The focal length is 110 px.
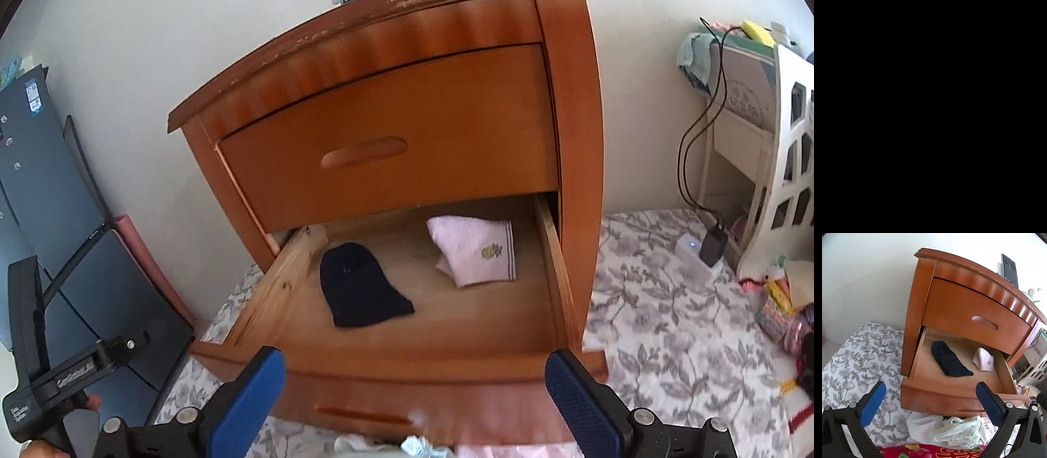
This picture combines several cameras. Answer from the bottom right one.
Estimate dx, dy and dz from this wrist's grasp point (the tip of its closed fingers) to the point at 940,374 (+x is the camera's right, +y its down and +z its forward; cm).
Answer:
(2.3, 4.5, 19.0)

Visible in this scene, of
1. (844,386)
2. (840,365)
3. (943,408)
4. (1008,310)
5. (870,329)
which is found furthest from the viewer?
(870,329)

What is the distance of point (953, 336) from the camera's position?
454 mm

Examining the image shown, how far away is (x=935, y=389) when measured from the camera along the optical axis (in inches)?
6.80

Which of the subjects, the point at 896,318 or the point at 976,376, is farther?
the point at 896,318

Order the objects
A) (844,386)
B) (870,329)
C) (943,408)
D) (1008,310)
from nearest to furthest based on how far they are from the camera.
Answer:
1. (943,408)
2. (1008,310)
3. (844,386)
4. (870,329)

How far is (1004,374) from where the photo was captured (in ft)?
1.142

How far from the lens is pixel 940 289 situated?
0.809 feet

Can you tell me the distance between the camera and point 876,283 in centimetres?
54.7

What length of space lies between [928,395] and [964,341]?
1.114 ft

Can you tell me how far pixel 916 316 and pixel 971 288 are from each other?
0.553 ft

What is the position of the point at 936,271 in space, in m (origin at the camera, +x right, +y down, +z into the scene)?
(0.006, -0.181, 0.214)

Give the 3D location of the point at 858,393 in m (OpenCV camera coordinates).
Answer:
(-0.313, 0.192, 0.324)

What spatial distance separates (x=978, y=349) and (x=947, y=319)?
6.99 inches

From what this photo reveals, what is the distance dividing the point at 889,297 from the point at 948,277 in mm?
534

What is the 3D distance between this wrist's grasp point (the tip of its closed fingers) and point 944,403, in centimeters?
10.5

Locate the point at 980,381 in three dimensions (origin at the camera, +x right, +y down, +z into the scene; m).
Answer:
(0.165, 0.126, 0.341)

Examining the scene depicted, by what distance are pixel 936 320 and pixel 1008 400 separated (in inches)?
11.57

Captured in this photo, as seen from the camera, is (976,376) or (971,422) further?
(976,376)

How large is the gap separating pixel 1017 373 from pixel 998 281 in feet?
2.261

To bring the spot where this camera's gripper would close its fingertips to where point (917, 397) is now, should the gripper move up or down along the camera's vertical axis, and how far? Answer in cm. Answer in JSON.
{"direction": "down", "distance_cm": 5.8}

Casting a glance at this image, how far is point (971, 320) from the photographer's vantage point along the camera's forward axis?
292 mm

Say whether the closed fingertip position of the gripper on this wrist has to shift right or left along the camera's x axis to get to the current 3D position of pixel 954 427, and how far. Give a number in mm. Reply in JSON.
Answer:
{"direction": "right", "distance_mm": 60}

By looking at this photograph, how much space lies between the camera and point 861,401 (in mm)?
61

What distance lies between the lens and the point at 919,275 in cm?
22.1

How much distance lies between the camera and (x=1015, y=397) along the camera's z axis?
0.635 feet

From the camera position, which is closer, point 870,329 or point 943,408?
point 943,408
